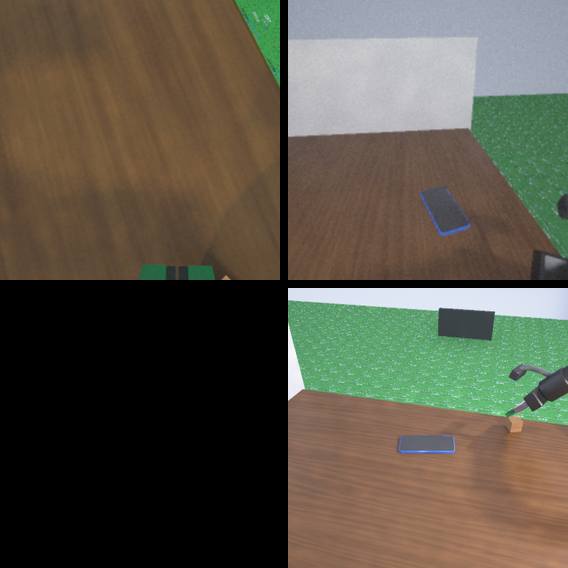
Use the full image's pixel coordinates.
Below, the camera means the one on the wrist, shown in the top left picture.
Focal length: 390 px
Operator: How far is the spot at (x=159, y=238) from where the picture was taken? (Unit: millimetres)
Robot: approx. 159 mm
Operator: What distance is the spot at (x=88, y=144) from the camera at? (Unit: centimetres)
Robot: approx. 18.1 cm
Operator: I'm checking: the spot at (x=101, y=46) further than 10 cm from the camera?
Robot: yep
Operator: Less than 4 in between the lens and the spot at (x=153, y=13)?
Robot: nope
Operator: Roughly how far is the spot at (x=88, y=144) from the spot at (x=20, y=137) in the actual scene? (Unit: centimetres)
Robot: approx. 3.4 cm
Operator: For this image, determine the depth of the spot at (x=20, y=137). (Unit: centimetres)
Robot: approx. 18.9 cm
